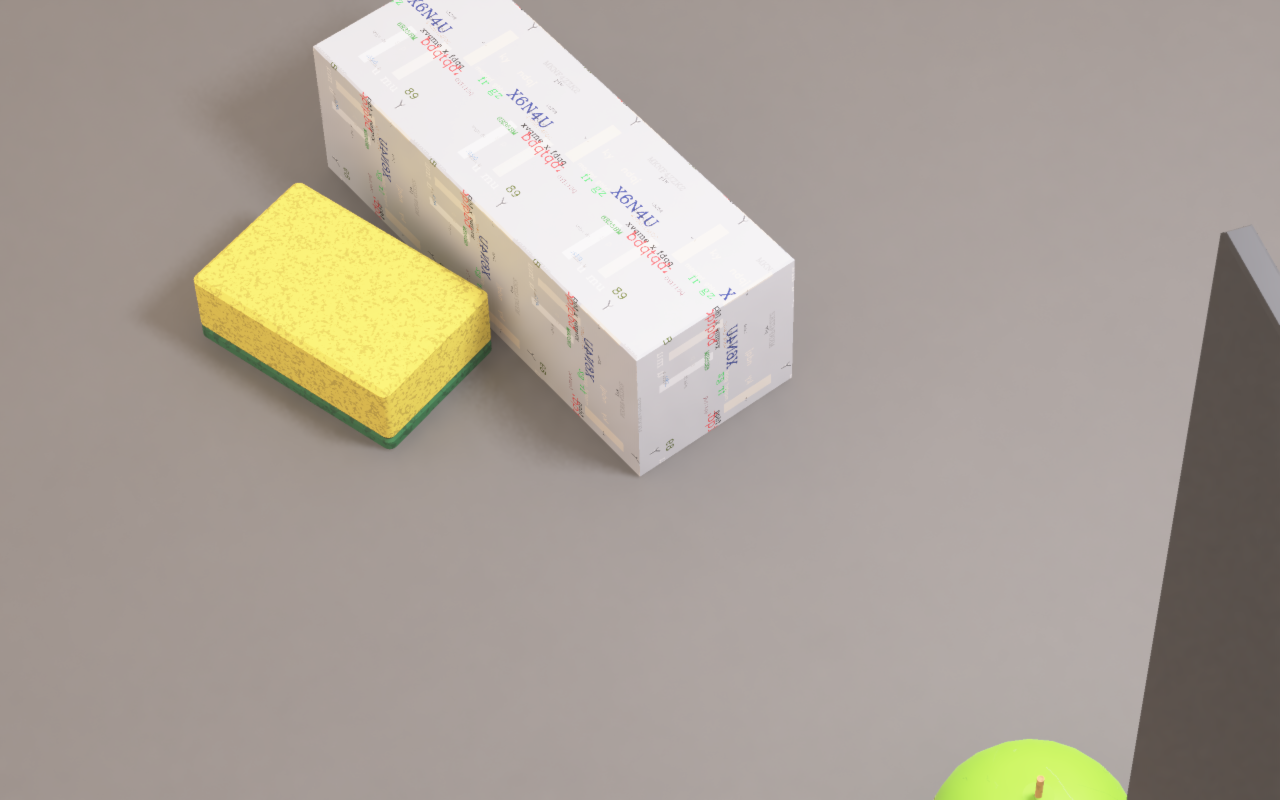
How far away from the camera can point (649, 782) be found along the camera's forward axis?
1.264 meters

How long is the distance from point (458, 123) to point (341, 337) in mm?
92

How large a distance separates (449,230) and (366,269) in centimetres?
3.5

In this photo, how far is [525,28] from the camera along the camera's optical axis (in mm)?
1388

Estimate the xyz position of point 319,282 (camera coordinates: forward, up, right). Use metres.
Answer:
(1.359, 0.044, -0.119)

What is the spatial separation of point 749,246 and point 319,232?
6.66 inches

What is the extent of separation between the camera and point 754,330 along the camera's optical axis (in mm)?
1330

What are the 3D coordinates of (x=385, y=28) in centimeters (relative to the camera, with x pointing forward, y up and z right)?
(138.9, 14.1, -9.7)

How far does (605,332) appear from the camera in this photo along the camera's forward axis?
4.261 feet

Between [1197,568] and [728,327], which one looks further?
[728,327]

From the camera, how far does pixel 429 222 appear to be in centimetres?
138.2

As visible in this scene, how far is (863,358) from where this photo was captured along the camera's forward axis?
4.517ft

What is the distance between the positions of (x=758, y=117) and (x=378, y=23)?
0.531 ft

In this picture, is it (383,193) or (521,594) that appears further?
(383,193)

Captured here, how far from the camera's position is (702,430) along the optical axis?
1352mm

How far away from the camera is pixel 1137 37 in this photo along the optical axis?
147.5cm

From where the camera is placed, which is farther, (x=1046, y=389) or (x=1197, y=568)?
(x=1046, y=389)
